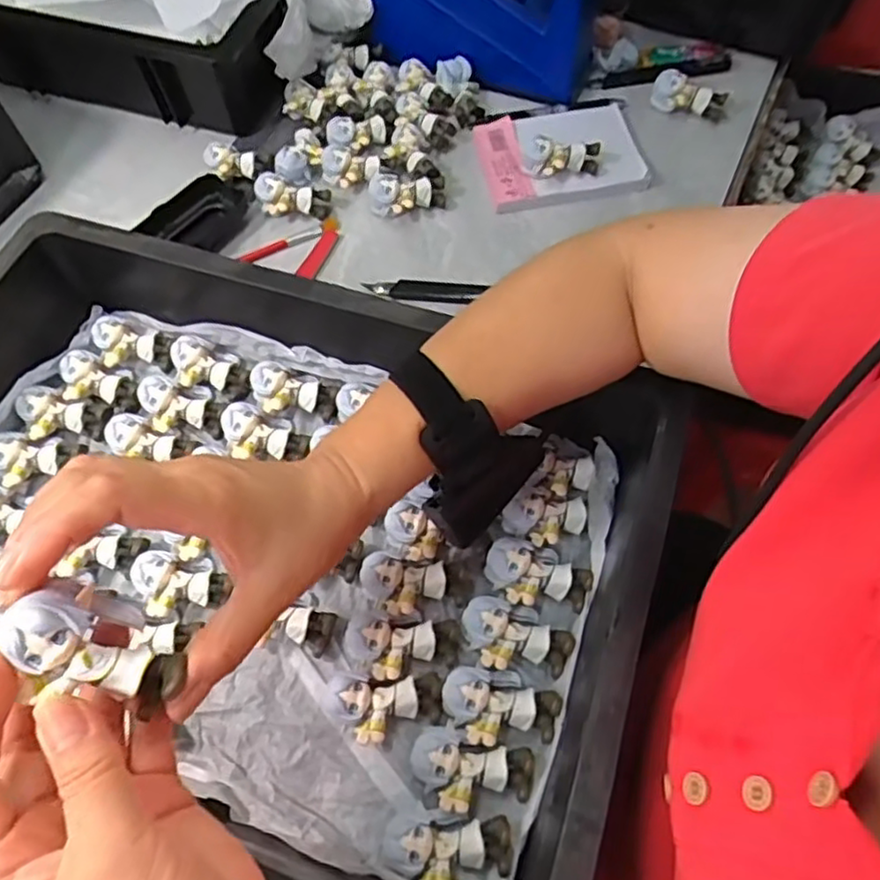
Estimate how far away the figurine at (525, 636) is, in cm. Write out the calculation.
Endpoints: (461, 616), (565, 665)
Physical span ≈ 6.7 cm
Apparent span = √((565 − 461)² + (665 − 616)²) = 115 px
Focal length ≈ 680 px
Depth = focal length × physical span / apparent span = 680 × 6.7 / 115 = 39.6 cm
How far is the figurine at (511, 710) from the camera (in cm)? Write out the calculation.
Endpoints: (441, 697), (554, 731)
Physical span ≈ 6.6 cm
Apparent span = √((554 − 441)² + (731 − 697)²) = 118 px
Depth = focal length × physical span / apparent span = 680 × 6.6 / 118 = 38.0 cm
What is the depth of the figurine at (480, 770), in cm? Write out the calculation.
Endpoints: (409, 761), (531, 791)
Physical span ≈ 6.7 cm
Apparent span = √((531 − 409)² + (791 − 761)²) = 126 px
Depth = focal length × physical span / apparent span = 680 × 6.7 / 126 = 36.2 cm
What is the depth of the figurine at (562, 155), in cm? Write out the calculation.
Endpoints: (523, 155), (600, 155)
Physical span ≈ 6.6 cm
Apparent span = 600 − 523 = 77 px
Depth = focal length × physical span / apparent span = 680 × 6.6 / 77 = 58.3 cm
